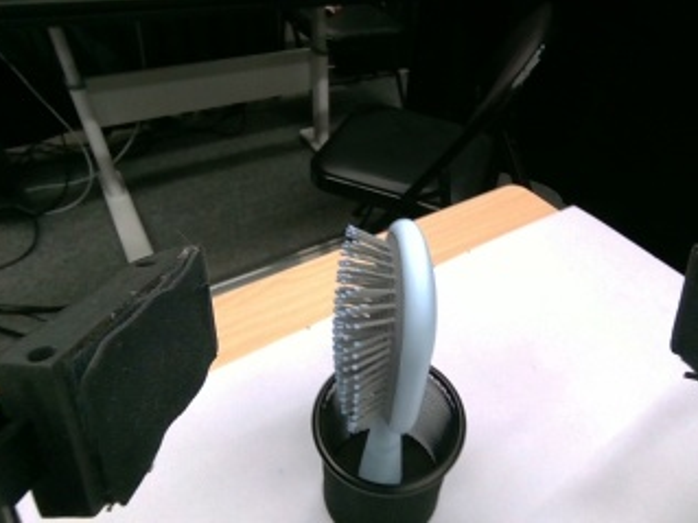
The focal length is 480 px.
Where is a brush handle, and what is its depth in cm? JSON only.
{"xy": [379, 469], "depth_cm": 25.8}
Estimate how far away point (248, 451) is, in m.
0.351
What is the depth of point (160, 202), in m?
1.550
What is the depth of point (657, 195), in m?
0.988
